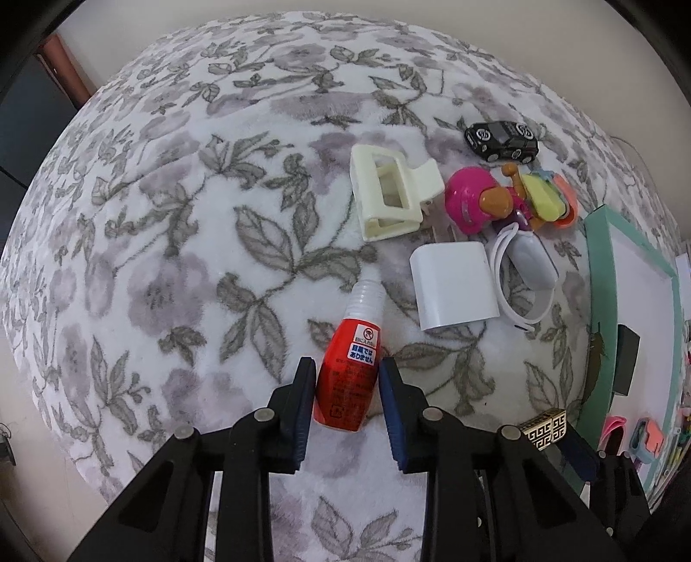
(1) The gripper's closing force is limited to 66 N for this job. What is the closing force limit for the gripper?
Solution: 66 N
(2) depth from camera for the floral blanket located at 172,241
No need to be exact.
Solution: 15 cm
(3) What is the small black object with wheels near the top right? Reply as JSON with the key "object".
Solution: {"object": "toy car"}
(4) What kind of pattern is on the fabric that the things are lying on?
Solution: Grey flowers and leaves
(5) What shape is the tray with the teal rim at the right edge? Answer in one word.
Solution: Rectangular
(6) Estimate the distance between the camera and the red bottle located at 349,381. No need to be exact.
Solution: 11 cm
